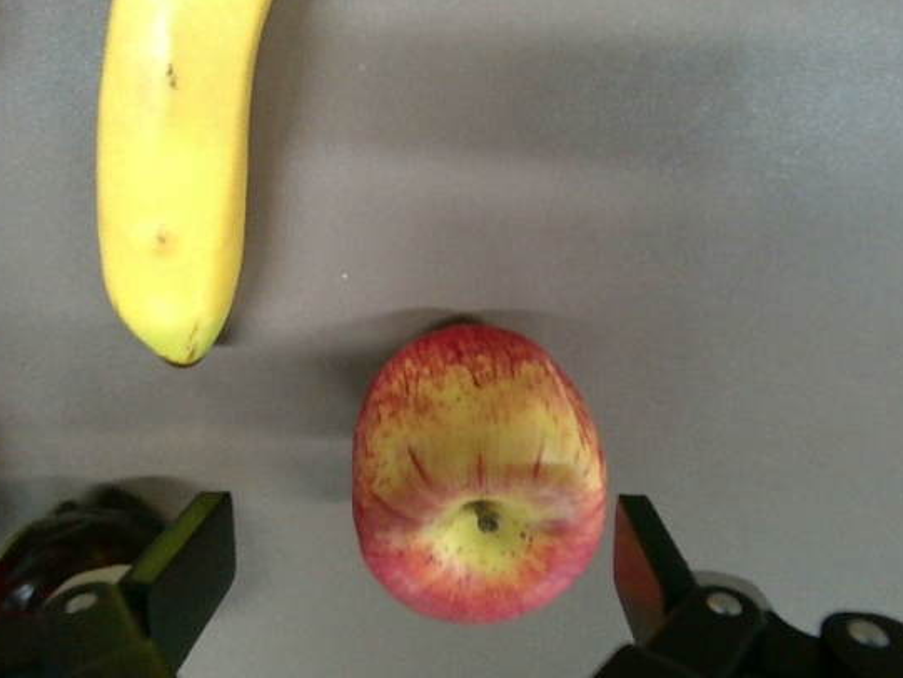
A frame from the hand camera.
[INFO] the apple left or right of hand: right
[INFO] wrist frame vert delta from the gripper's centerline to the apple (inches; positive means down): -0.5
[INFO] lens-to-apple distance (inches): 6.0
